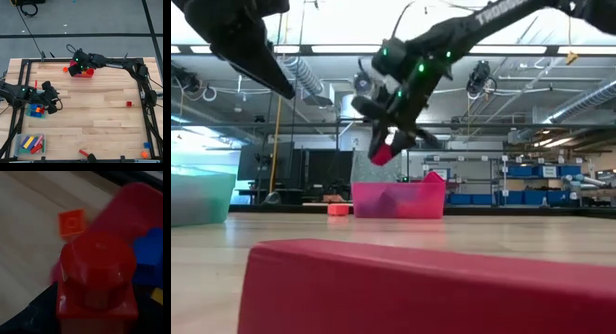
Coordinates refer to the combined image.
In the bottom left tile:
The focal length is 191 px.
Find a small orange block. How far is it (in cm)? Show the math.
Location: (71, 222)
Endpoints: (59, 227), (86, 223)
Size in pixels = √((86 - 59)² + (227 - 223)²) = 27 px
True size ≈ 3.3 cm
Depth = focal length × true size / size in pixels = 191 × 3.3 / 27 = 23.3 cm
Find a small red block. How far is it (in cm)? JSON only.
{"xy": [98, 282], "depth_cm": 6.2}
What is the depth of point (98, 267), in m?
0.063
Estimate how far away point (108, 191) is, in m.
0.254
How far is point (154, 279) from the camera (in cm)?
17.7
